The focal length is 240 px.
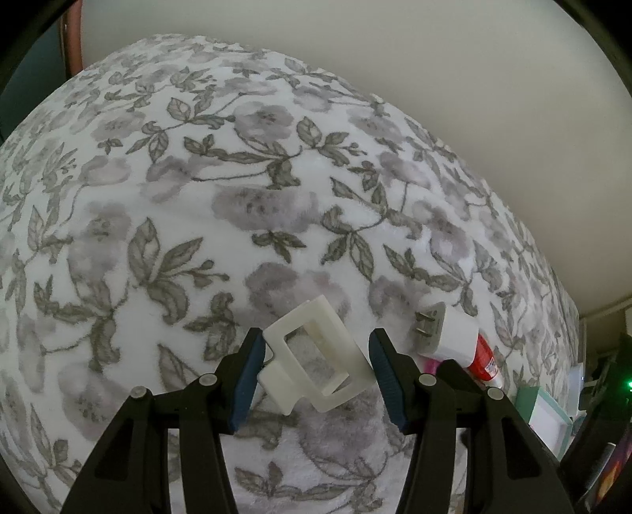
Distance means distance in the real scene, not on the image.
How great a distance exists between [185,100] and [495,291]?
16.18 inches

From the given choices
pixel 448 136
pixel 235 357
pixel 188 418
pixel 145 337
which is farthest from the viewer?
pixel 448 136

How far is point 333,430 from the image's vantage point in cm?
13.3

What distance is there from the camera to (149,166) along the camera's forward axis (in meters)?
0.157

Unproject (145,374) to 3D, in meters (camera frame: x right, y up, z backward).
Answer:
(-0.103, -0.062, -0.112)

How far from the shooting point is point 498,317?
0.687 ft

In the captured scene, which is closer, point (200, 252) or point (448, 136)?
point (200, 252)

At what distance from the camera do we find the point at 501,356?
19.3 cm

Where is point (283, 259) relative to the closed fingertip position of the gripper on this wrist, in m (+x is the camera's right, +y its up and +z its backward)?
(-0.021, 0.043, -0.033)

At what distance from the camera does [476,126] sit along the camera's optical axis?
0.887 feet

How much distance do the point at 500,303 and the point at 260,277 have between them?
25.6 centimetres

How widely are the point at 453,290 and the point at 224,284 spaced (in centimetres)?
19.3

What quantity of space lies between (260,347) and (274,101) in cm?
25.7

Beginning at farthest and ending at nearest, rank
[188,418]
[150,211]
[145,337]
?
[150,211], [145,337], [188,418]

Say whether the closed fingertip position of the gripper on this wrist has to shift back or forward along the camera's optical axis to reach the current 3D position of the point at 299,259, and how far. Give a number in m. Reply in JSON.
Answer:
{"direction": "forward", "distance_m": 0.036}

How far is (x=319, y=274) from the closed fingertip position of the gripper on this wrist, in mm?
50

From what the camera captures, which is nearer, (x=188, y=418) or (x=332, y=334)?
(x=188, y=418)

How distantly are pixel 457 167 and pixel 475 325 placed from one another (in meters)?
0.239

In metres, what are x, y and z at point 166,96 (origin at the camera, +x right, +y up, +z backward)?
(-0.174, 0.206, -0.188)

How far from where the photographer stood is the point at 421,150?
0.867 feet

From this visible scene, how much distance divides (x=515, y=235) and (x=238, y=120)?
40.9 cm

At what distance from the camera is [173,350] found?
123 millimetres

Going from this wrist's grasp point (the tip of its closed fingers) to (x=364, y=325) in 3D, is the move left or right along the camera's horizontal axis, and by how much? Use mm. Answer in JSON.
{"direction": "right", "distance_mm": 35}

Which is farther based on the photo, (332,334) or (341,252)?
(341,252)

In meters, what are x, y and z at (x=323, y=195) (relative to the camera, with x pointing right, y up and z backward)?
(0.006, 0.057, -0.175)

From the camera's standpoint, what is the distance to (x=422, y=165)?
0.825ft

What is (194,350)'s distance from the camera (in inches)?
5.01
